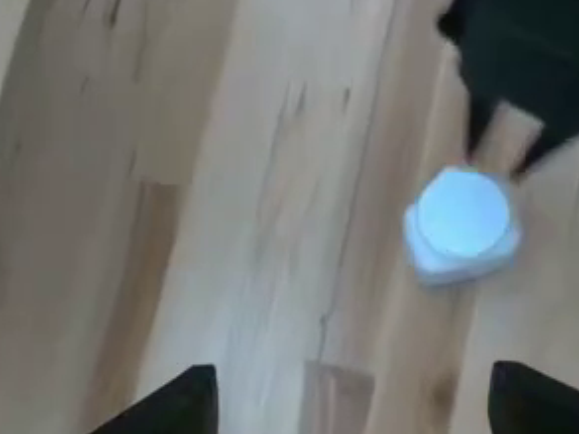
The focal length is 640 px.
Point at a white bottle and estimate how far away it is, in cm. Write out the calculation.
Location: (461, 228)
Edge pixels: (406, 237), (515, 208)
Size in pixels = sqrt((515 - 406)**2 + (237 - 208)**2) = 113 px
True size ~ 4.9 cm
Depth = focal length * true size / size in pixels = 640 * 4.9 / 113 = 27.8 cm
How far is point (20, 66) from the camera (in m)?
0.25
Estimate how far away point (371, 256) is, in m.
0.36
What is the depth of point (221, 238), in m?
0.38
